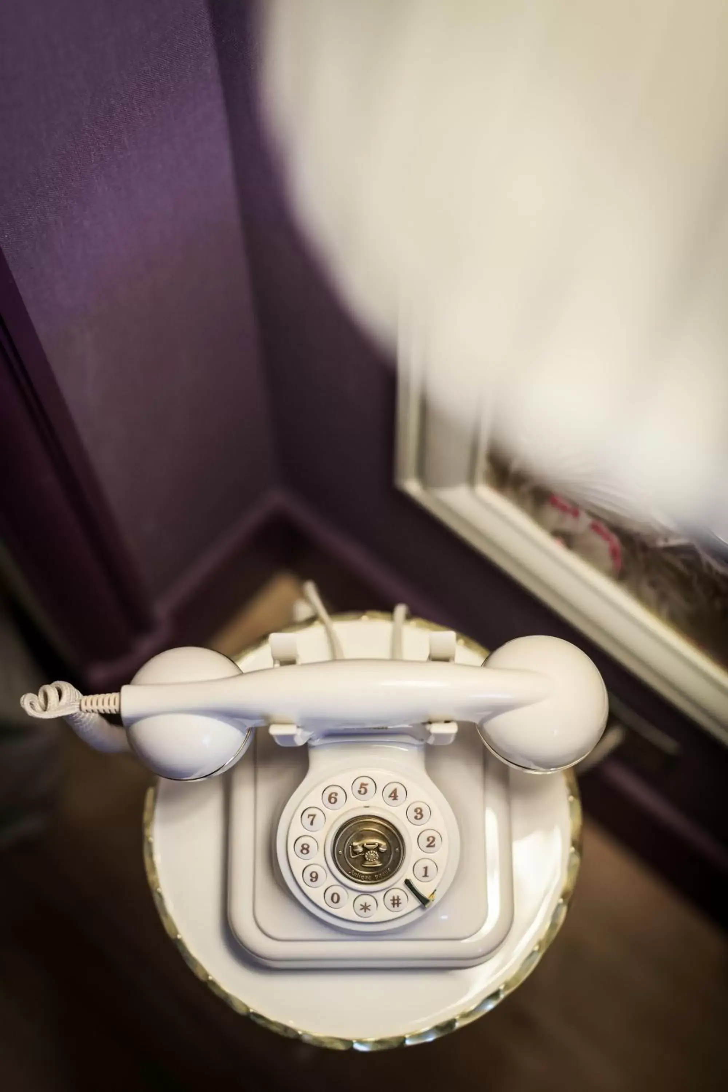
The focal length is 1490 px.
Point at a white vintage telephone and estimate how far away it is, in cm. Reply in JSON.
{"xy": [358, 785], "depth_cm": 74.1}
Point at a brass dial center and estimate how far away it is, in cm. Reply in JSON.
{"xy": [368, 849], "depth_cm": 73.5}
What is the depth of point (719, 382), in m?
0.683
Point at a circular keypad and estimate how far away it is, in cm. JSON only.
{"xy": [369, 846], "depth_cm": 73.5}
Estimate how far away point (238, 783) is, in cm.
77.3
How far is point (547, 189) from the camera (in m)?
0.671
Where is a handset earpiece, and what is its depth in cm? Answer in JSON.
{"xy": [187, 730], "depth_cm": 68.6}
